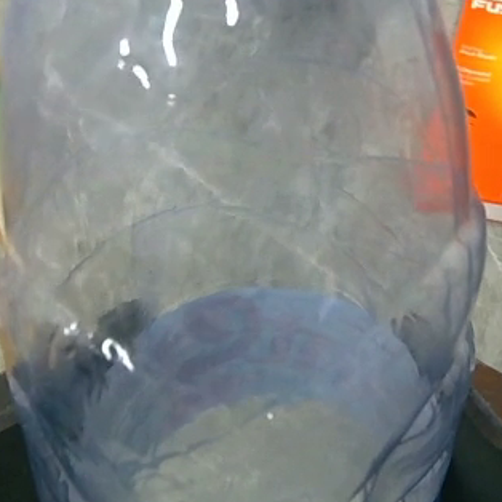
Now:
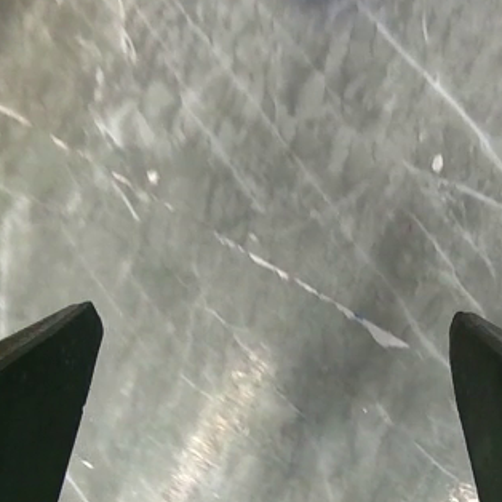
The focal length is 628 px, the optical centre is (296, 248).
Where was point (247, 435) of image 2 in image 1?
out of view
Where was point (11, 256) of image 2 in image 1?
out of view
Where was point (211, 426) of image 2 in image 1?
out of view
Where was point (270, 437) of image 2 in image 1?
out of view
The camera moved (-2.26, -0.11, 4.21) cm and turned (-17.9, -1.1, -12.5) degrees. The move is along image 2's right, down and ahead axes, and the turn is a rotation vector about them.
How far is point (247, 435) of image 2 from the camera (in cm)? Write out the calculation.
In image 1: out of view, so can't triangulate
Depth by eye ≈ 29.0 cm
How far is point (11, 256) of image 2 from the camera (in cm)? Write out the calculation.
In image 1: out of view, so can't triangulate
Depth by eye ≈ 31.9 cm
